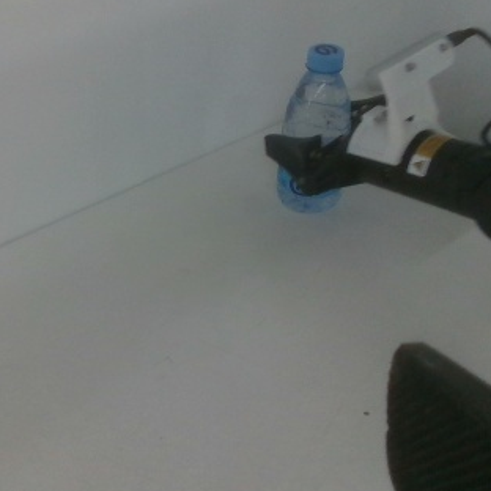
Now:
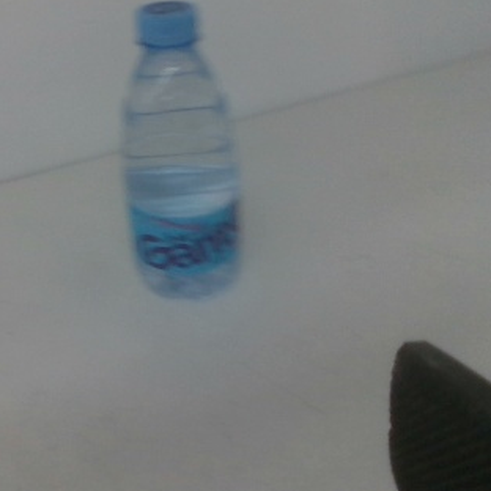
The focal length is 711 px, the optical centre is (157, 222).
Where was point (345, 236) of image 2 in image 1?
[162, 342]
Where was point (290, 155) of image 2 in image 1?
[119, 256]
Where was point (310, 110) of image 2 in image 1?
[134, 204]
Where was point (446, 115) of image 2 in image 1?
[239, 204]
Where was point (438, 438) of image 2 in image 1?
on the gripper
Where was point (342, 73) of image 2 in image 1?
[158, 163]
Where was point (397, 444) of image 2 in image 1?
on the gripper
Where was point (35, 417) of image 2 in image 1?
out of view
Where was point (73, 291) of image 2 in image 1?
out of view
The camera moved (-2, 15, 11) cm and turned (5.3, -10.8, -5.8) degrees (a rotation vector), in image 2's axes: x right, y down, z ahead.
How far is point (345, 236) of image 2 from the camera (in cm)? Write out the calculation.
In image 1: (162, 342)
Lens distortion: small
Without the rotation = (162, 342) rotated by (-5.3, 10.8, 5.8) degrees = (283, 421)
Shift in y = 421 - 236 = 185 px
Pixels from centre = 421 - 222 = 199 px
Depth = (focal length × move down - pixels from centre × move ahead) / shift = (711 × 15 - 199 × 11) / 185 = (10665 - 2189) / 185 = 8476 / 185 = 45.8 cm
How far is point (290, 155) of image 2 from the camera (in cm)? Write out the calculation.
In image 1: (119, 256)
Lens distortion: small
Without the rotation = (119, 256) rotated by (-5.3, 10.8, 5.8) degrees = (247, 326)
Shift in y = 326 - 155 = 171 px
Pixels from centre = 326 - 222 = 104 px
Depth = (focal length × move down - pixels from centre × move ahead) / shift = (711 × 15 - 104 × 11) / 171 = (10665 - 1144) / 171 = 9521 / 171 = 55.7 cm
